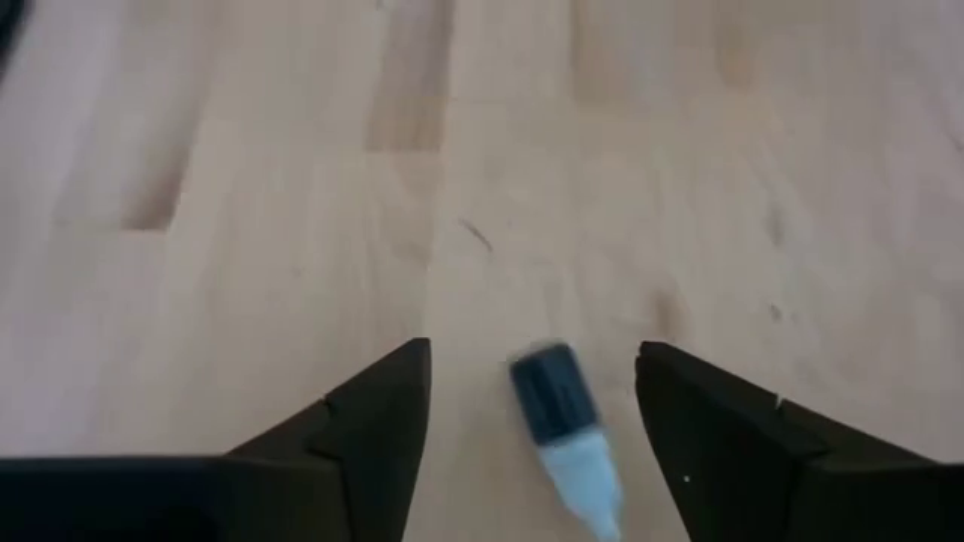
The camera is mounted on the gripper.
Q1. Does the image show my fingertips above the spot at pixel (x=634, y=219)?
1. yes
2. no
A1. 2. no

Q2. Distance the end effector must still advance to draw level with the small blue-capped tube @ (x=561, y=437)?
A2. 1.0 centimeters

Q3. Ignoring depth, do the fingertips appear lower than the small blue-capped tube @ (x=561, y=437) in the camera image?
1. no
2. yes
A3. 1. no

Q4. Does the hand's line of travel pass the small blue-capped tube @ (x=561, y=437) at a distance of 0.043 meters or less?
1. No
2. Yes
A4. 2. Yes

